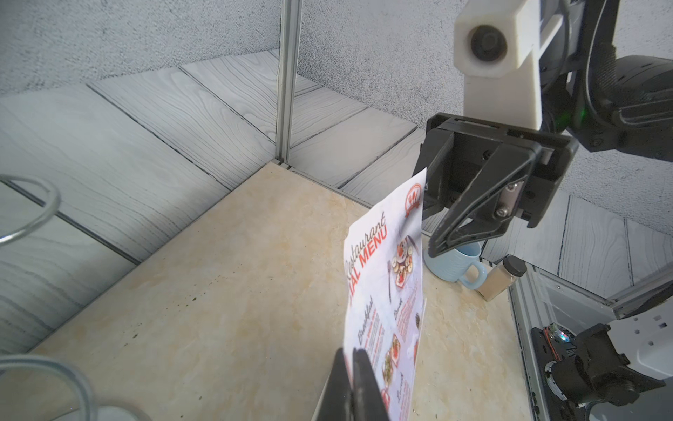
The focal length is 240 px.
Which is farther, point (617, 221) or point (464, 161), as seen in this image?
point (617, 221)

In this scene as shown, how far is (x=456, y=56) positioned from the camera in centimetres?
12.9

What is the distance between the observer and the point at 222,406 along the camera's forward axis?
0.298 metres

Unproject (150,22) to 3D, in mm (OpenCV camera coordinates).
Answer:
(-240, -232, 291)

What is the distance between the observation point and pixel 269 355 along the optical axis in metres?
0.349

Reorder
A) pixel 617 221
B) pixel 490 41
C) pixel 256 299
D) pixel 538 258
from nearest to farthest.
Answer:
pixel 490 41 → pixel 256 299 → pixel 617 221 → pixel 538 258

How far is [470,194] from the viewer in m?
0.137

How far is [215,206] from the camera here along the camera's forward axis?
50.2cm

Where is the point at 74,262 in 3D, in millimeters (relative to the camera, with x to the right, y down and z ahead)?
(-356, 48, 309)

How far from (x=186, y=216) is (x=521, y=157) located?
1.712ft

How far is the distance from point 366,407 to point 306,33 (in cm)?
65.2

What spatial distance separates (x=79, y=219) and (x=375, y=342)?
40.3cm

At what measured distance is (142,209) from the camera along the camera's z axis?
0.369 m

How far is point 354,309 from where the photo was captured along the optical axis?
0.093 metres

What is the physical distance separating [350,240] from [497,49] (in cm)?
11.4

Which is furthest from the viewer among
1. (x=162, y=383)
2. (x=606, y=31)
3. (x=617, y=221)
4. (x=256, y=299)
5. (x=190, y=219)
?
(x=617, y=221)

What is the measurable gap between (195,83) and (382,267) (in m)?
0.428

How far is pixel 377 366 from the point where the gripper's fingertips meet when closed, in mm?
26

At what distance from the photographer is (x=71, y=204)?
28.5 cm

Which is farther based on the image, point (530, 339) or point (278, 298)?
point (530, 339)

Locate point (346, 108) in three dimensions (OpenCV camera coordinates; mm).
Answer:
(6, -270, 589)

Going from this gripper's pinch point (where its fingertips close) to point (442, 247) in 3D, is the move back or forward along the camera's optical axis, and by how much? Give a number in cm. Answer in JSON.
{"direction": "forward", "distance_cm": 4.8}

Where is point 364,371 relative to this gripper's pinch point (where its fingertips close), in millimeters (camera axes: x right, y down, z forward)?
(7, -4, -17)

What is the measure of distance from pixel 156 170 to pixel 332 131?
1.323 ft

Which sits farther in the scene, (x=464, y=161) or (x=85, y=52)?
(x=85, y=52)

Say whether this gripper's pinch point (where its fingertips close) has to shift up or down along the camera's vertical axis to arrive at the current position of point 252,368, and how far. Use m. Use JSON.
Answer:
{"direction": "down", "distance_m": 0.143}

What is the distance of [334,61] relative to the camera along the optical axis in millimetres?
542
